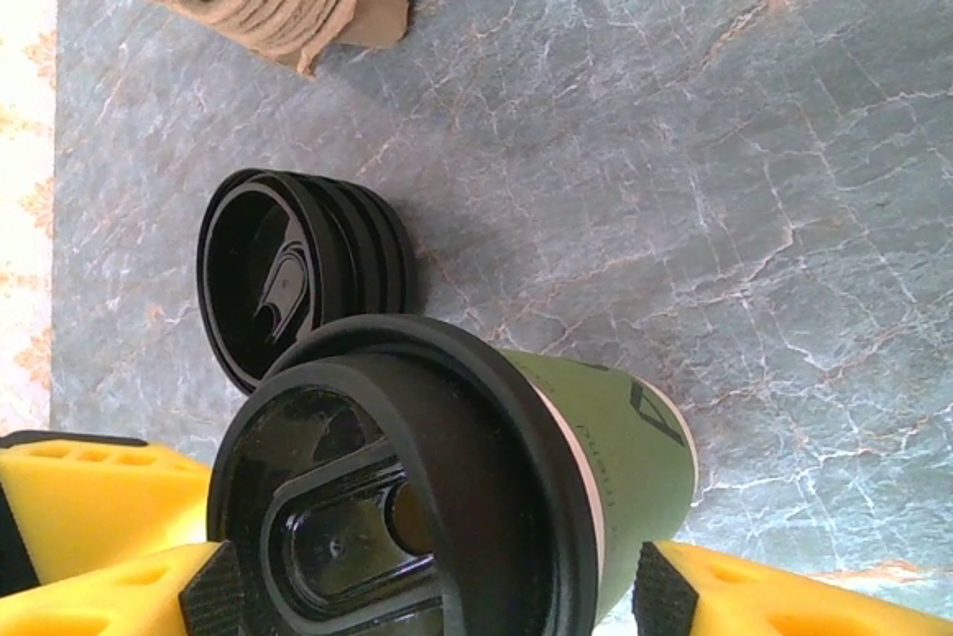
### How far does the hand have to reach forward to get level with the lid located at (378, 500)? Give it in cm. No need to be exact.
About 3 centimeters along the axis.

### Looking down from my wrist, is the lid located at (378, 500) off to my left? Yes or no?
Yes.

